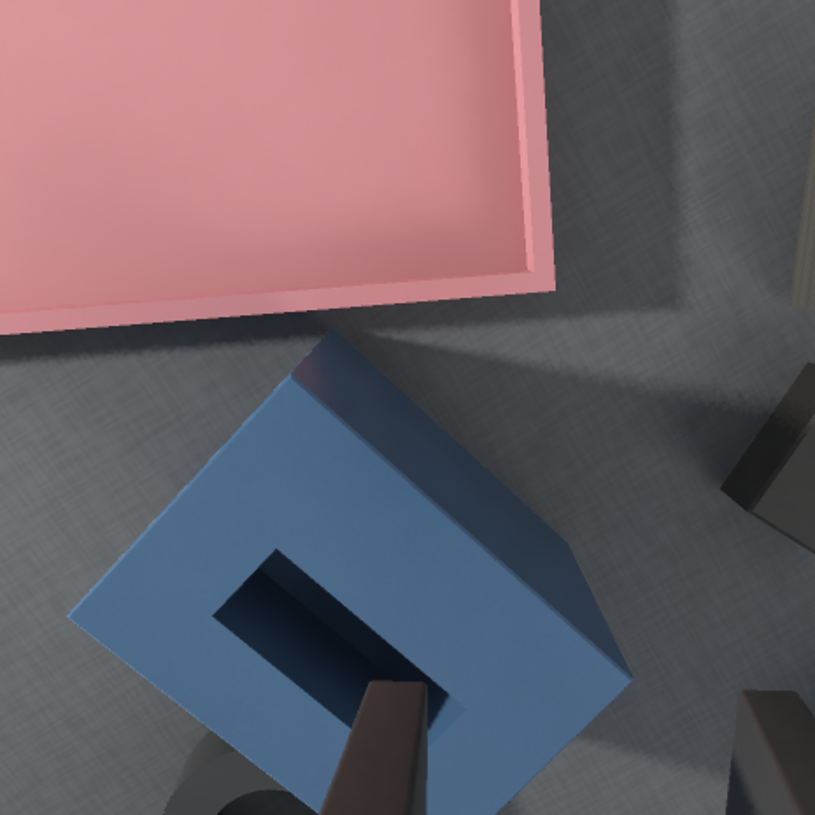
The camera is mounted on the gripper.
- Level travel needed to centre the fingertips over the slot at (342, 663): 3.6 cm
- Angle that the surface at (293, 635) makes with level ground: 90°
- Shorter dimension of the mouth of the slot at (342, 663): 1.6 cm
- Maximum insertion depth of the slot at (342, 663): 3.0 cm
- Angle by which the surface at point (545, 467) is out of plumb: 90°
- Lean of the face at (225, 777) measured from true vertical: 90°
